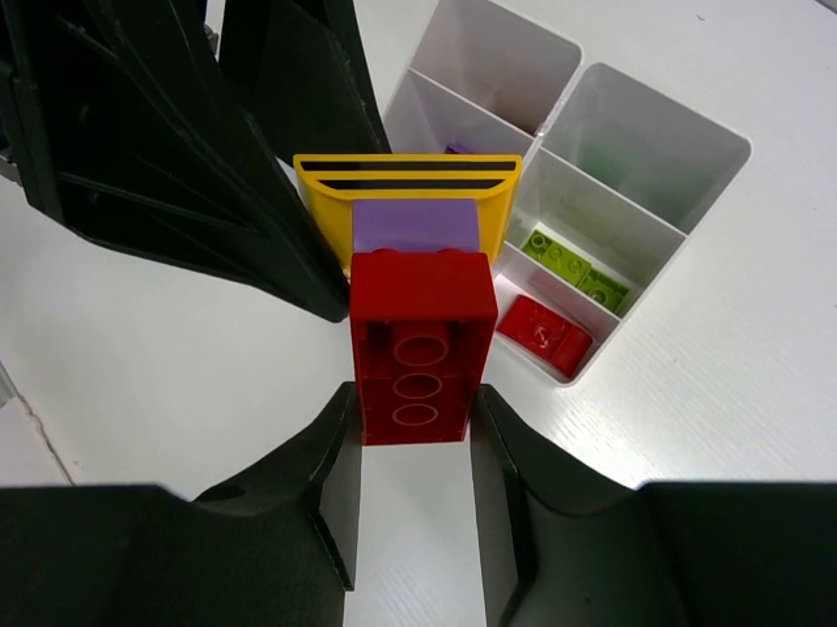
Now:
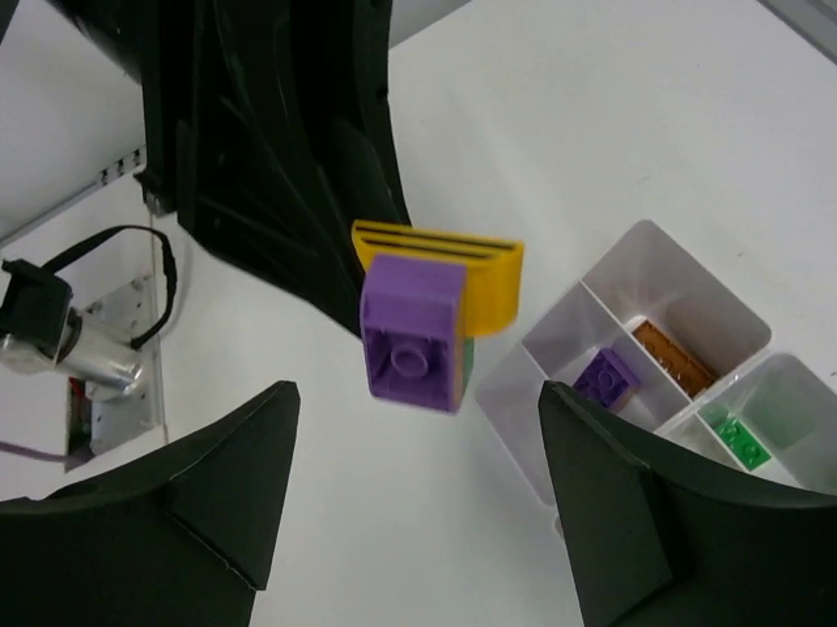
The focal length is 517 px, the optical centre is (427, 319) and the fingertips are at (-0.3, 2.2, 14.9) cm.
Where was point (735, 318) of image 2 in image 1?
[546, 54]
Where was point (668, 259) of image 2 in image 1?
[479, 24]
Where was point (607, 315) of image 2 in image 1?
[446, 93]
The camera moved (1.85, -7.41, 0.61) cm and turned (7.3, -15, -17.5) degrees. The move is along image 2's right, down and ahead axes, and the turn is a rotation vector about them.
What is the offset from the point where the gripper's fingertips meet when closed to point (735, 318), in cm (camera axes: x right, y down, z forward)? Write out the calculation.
In image 1: (546, 54)
Lens distortion: small
With the camera's turn undone = (546, 54) rotated by (-7.3, 15, 17.5) degrees = (761, 177)
Disparity in y = 177 - 318 = -141 px
Pixels from centre = 177 - 319 = -142 px
Depth = (focal length * move down - pixels from centre * move ahead) / disparity = (517 * (-7.41) - (-142) * 0.61) / (-141) = (-3830.97 - (-86.62)) / (-141) = -3744.35 / (-141) = 26.6 cm
Right of the camera ~ 16.1 cm
Down from the camera ~ -0.1 cm
Offset = (right, down, depth) - fingertips = (16.1, -0.1, 26.6) - (-0.3, 2.2, 14.9) = (16.4, -2.3, 11.7) cm
If I closed now, would that point be between the fingertips? no
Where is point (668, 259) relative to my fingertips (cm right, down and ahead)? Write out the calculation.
In image 1: (479, 24)
Lens distortion: small
With the camera's turn undone = (479, 24) rotated by (-7.3, 15, 17.5) degrees = (694, 135)
Disparity in y = 135 - 259 = -124 px
Pixels from centre = 135 - 319 = -184 px
Depth = (focal length * move down - pixels from centre * move ahead) / disparity = (517 * (-7.41) - (-184) * 0.61) / (-124) = (-3830.97 - (-112.24)) / (-124) = -3718.73 / (-124) = 30.0 cm
Right of the camera ~ 14.1 cm
Down from the camera ~ -3.6 cm
Offset = (right, down, depth) - fingertips = (14.1, -3.6, 30.0) - (-0.3, 2.2, 14.9) = (14.4, -5.8, 15.1) cm
If I closed now, would that point be between the fingertips? no
